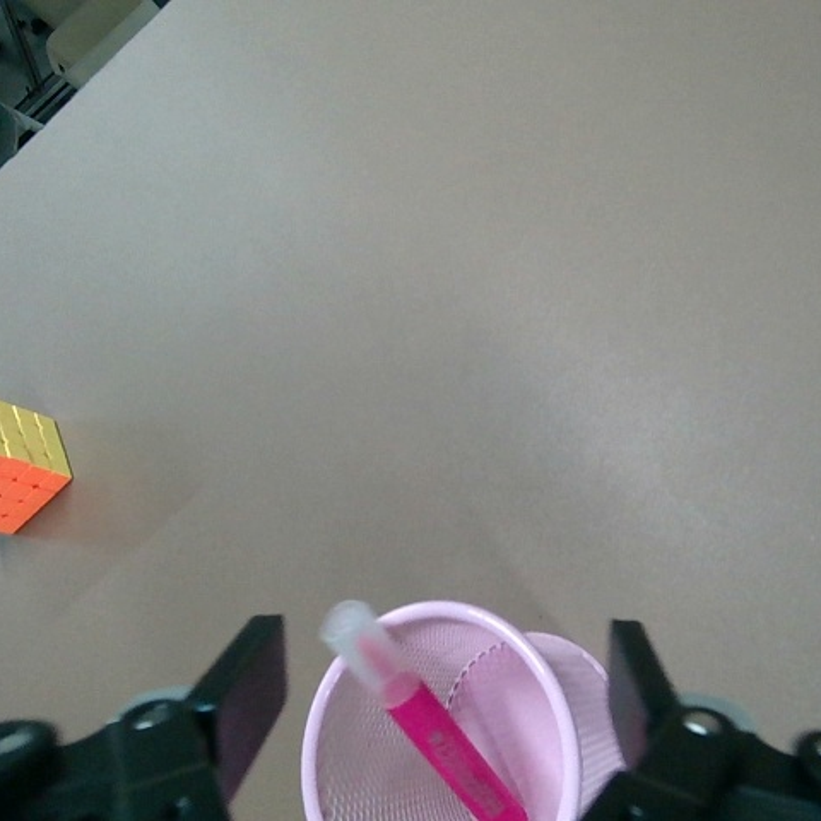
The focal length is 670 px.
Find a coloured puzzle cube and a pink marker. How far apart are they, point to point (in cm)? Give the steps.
Coloured puzzle cube: pixel (0, 462), depth ≈ 40.2 cm
Pink marker: pixel (351, 631), depth ≈ 19.9 cm
Difference across the image ≈ 25.9 cm
Depth difference = 40.2 - 19.9 = 20.3 cm
Total distance = √(difference across the image² + depth difference²) = √(25.9² + 20.3²) = 32.9 cm
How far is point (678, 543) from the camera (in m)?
0.279
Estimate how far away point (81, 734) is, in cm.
36.6
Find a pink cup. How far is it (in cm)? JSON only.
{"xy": [525, 696], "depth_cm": 27.8}
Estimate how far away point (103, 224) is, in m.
0.528
